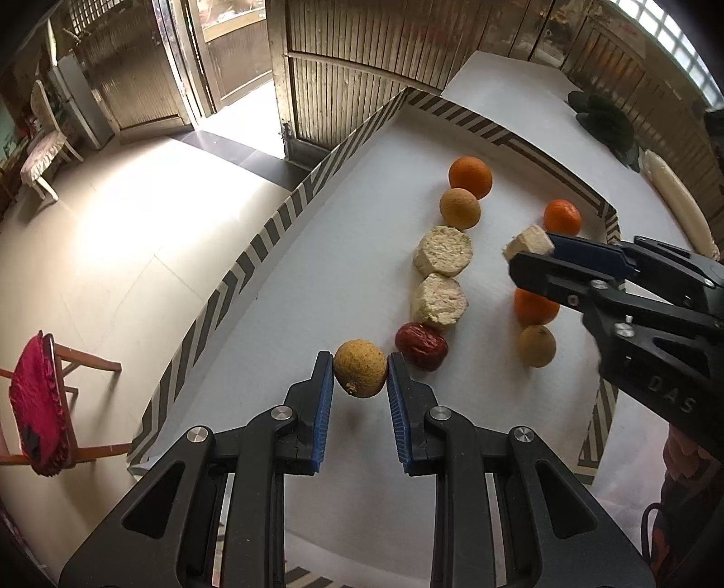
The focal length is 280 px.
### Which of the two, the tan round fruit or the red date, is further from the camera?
the red date

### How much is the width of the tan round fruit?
22 mm

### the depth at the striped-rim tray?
127 mm

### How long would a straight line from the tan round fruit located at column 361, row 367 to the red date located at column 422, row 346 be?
38 mm

